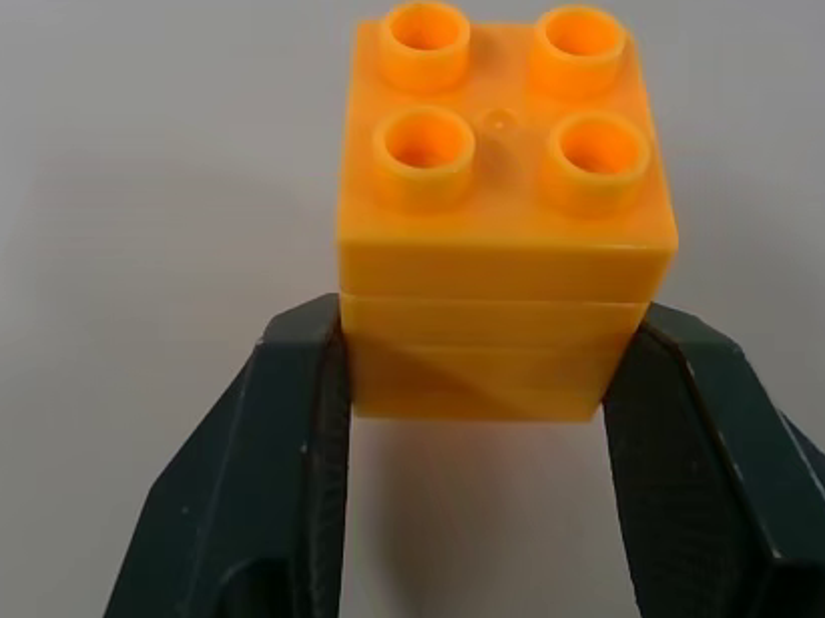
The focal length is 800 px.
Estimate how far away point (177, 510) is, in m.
0.063
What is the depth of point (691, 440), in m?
0.070
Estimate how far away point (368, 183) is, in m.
0.079
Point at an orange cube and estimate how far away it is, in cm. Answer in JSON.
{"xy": [502, 217], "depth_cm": 7.6}
